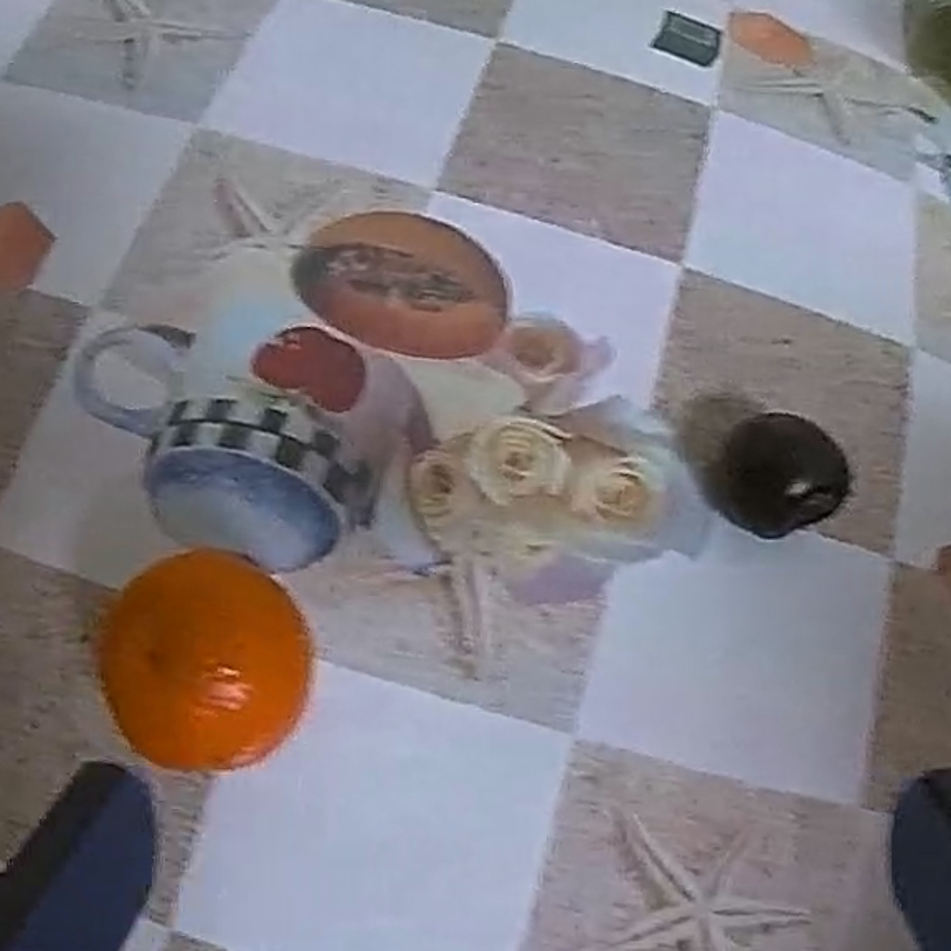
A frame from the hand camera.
In terms of real-world dimensions, which object is larger, the orange at x=207, y=649 or the dark fruit at x=785, y=477? The orange.
The dark fruit at x=785, y=477 stays where it is. Does the orange at x=207, y=649 need to be moved left or right to reach it? Right.
In the image, does the dark fruit at x=785, y=477 appear up or down from the orange at x=207, y=649? Up.
